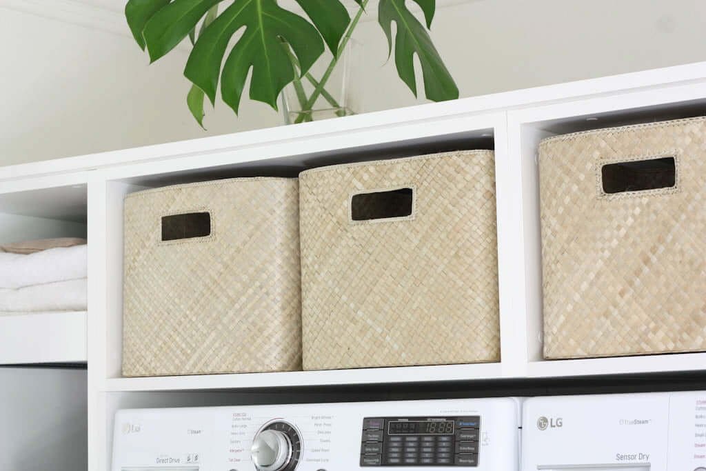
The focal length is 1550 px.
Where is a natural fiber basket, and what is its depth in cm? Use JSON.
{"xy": [401, 263], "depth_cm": 240.8}
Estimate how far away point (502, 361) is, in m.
2.312
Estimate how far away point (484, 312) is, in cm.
234.5
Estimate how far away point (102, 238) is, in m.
2.695
